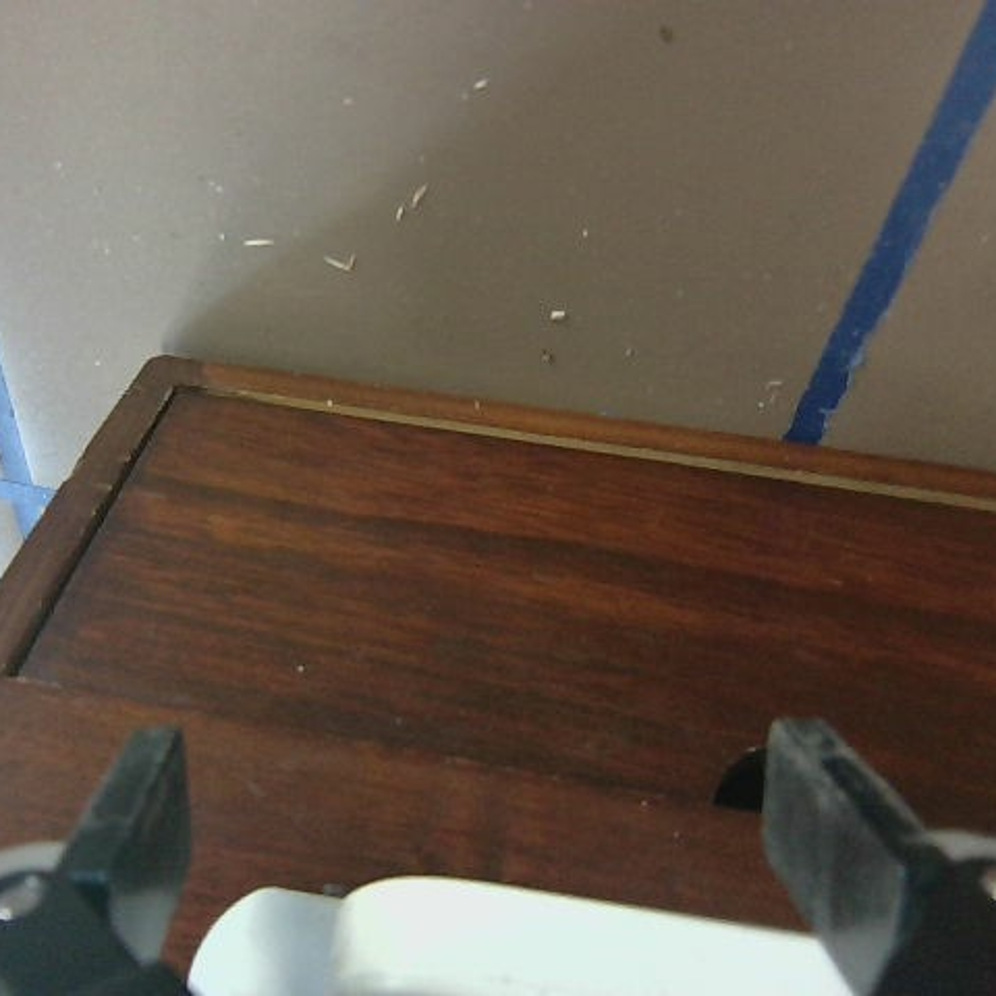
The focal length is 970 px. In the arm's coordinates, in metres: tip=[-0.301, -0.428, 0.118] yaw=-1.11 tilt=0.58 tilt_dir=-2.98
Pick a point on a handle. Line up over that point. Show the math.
Handle: pixel (513, 932)
Where the gripper would land: (548, 317)
Offset right in the image ≈ 0.010 m, ignoring height (the point only appears left of the landing spot because of the viewpoint)
Offset up in the image ≈ -0.008 m
Image right, in the arm's axes = (cos(yaw), sin(yaw)) = (cos(-1.11), sin(-1.11)) = (0.445, -0.896)
Image up, in the arm's axes = (-sin(yaw), cos(yaw)) = (0.896, 0.445)
Move = offset right × image right + offset up × image up = 0.010 × (0.445, -0.896) + (-0.008) × (0.896, 0.445) = (-0.003, -0.013) m
New position = tip + move = (-0.301, -0.428) + (-0.003, -0.013) = (-0.304, -0.441) m
Distance to move = √((-0.003)² + (-0.013)²) = 0.013 m
Lined up already (within 0.02 m)? 0.013 < 0.02, so yes
